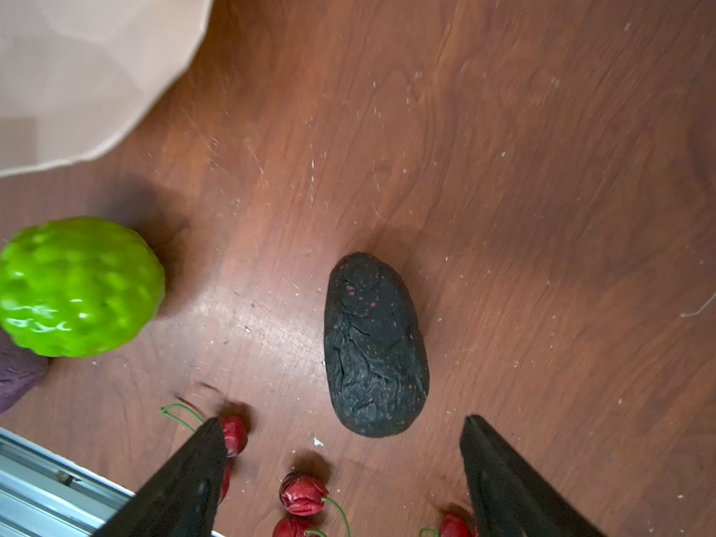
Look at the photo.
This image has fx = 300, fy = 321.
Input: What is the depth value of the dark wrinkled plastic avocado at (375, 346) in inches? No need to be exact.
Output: It's roughly 6 in from the lens.
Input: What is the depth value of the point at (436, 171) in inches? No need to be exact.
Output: 7 in from the camera.
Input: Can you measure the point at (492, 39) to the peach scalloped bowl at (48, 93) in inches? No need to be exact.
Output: I get 10 in.
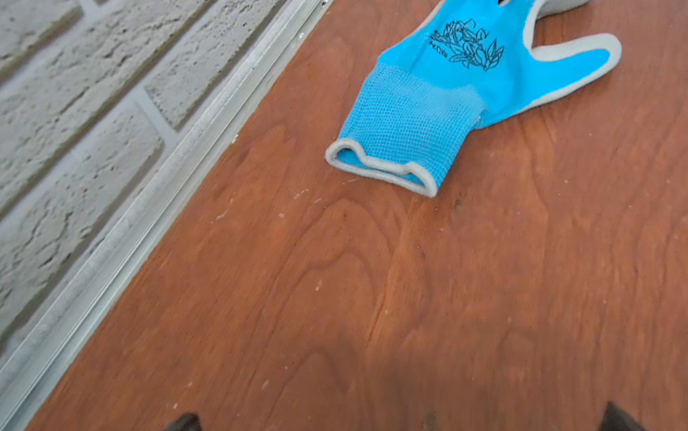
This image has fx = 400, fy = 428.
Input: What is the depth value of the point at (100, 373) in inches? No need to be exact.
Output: It's roughly 7 in from the lens.
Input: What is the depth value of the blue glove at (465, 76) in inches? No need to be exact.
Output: 9 in from the camera.
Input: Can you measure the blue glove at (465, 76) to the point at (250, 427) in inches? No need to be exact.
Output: I get 8 in.
